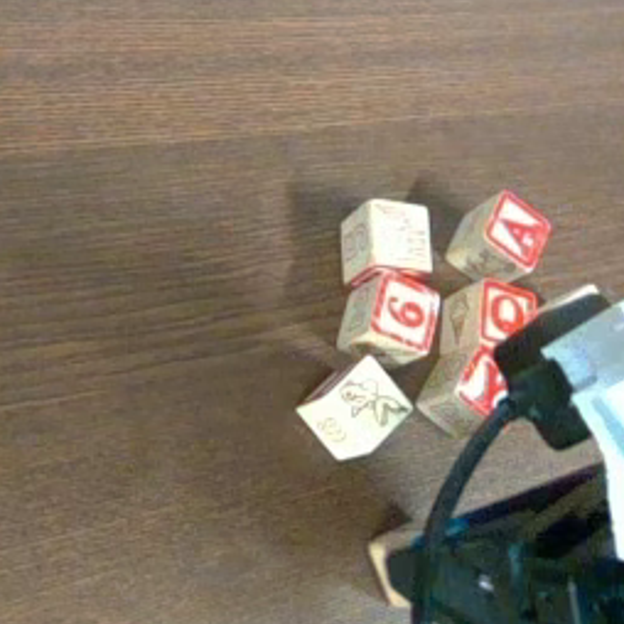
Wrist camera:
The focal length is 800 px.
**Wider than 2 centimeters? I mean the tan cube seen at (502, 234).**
Yep

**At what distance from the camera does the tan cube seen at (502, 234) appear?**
14.6 inches

